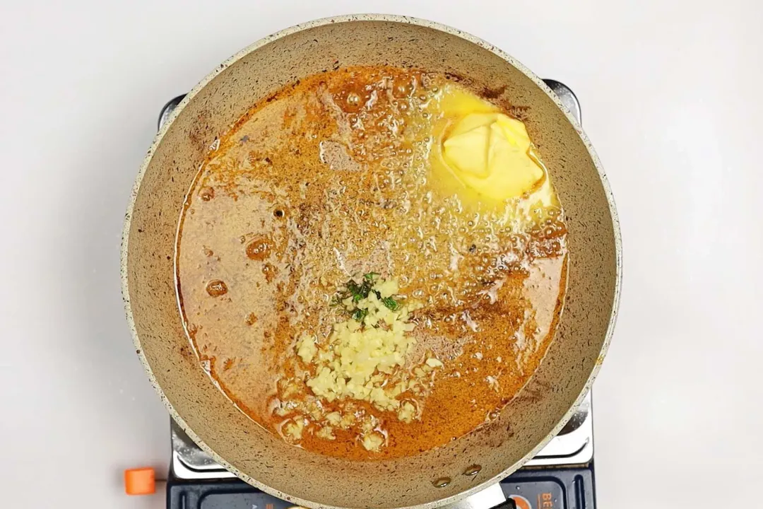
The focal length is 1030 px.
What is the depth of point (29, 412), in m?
0.685
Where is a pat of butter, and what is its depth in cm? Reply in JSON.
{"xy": [493, 155], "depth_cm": 59.5}
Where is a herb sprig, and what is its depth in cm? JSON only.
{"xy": [362, 295], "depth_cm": 60.7}
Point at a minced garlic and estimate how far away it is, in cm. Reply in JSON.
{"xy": [357, 367], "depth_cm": 60.4}
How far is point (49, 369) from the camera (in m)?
0.686
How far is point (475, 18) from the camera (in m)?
0.689
